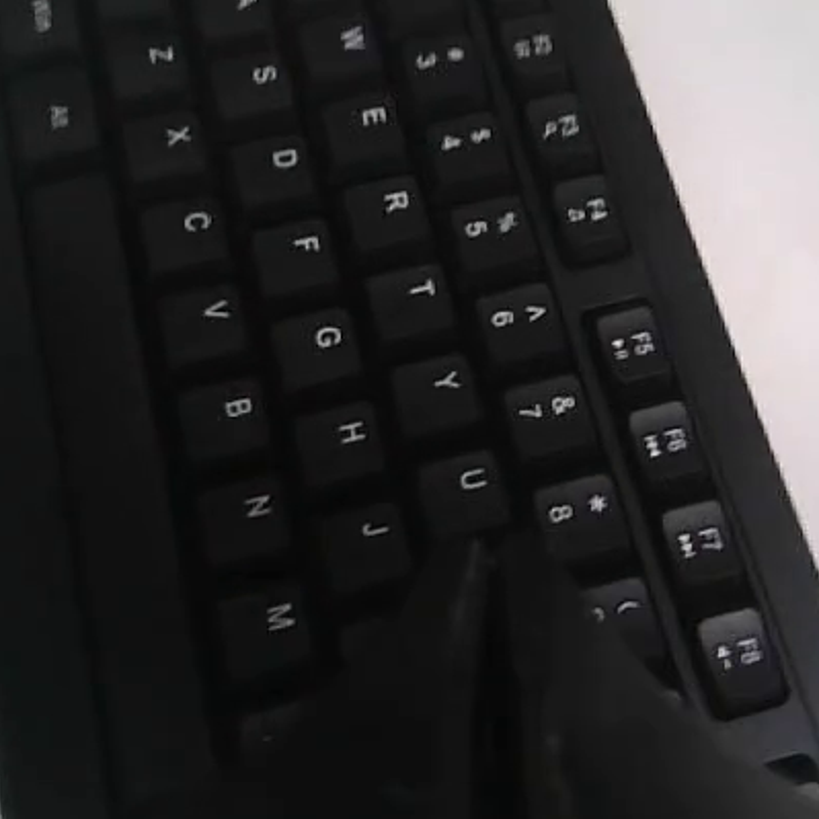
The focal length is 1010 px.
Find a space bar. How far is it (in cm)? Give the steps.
Position in the image: (118, 501)
Endpoints: (64, 183), (166, 791)
Apparent size = sqrt((166 - 64)**2 + (791 - 183)**2) = 616 px
Real size ~ 11.1 cm
Distance = focal length * real size / apparent size = 1010 * 11.1 / 616 = 18.2 cm
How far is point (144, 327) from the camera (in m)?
0.186
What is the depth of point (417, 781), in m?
0.065
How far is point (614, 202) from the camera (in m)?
0.198
